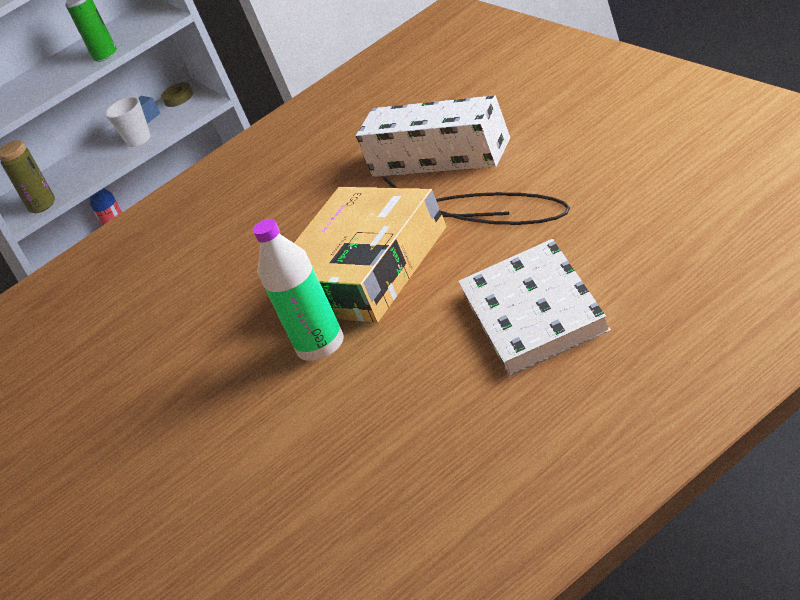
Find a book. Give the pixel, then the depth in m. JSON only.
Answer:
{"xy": [533, 307], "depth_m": 1.949}

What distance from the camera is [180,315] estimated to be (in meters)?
2.245

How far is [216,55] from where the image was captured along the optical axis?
10.899 ft

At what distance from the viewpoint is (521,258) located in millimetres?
2037

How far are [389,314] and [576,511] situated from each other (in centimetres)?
48.4

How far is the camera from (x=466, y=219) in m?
2.187

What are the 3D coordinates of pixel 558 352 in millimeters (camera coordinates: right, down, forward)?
(188, 62, 1901)

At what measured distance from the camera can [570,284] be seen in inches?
77.16

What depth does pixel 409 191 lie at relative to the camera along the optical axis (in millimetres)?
2171

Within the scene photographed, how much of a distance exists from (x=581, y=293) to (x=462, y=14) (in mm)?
888

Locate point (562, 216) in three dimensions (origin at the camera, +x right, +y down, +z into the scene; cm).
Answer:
(21.4, -11.0, 211.9)

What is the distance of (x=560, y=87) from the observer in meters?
2.387

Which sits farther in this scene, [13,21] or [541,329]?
[13,21]

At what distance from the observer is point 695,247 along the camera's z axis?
1.973 meters

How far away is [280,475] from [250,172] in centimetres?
73.4

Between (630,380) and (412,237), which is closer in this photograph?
(630,380)

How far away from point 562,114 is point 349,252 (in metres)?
0.428

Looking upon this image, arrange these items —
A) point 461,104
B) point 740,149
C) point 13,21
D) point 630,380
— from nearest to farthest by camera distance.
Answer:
point 630,380 < point 740,149 < point 461,104 < point 13,21
